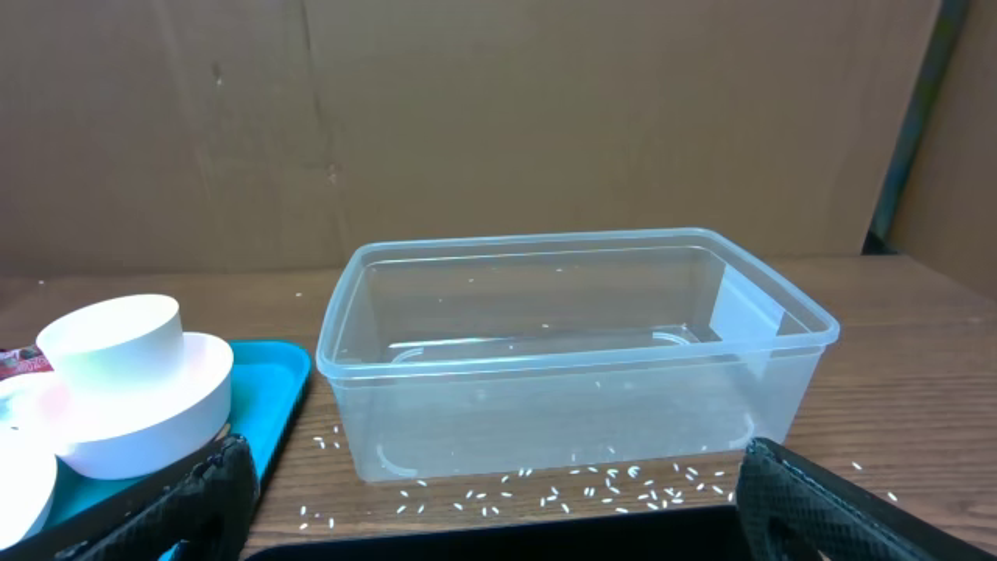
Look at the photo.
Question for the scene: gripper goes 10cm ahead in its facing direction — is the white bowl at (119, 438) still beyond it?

Yes

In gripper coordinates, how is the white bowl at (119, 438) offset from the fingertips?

Left by 8.7in, down by 5.3in, forward by 6.1in

